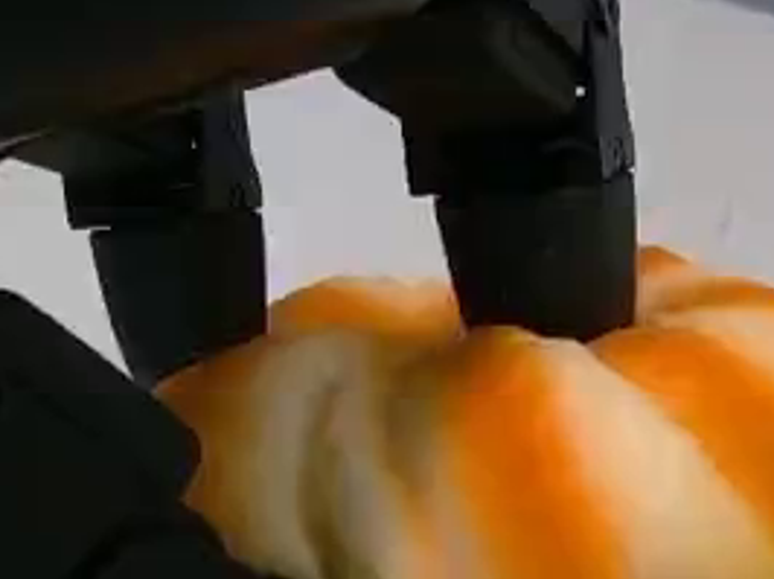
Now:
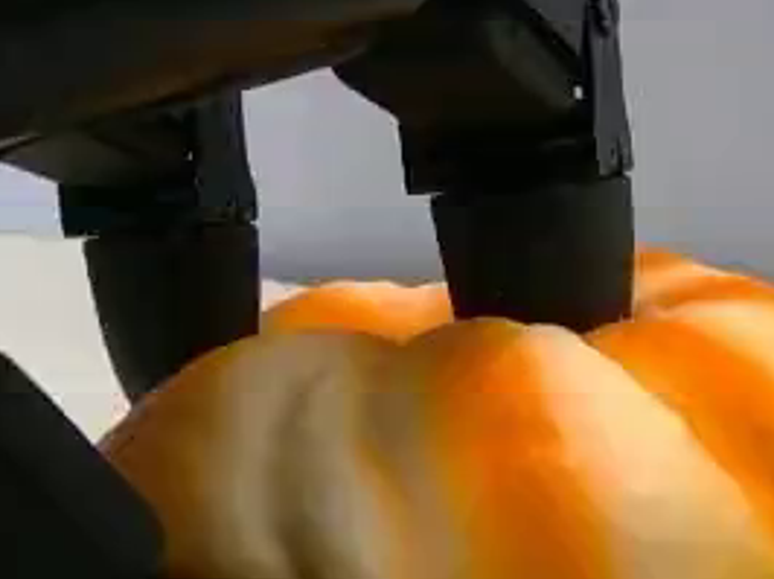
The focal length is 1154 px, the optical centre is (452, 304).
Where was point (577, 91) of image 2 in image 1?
on the gripper
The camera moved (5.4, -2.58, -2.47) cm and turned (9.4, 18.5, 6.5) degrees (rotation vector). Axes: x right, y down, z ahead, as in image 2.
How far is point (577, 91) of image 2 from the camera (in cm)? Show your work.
In image 1: it moves with the camera, so can't triangulate
Estimated depth ≈ 14.1 cm
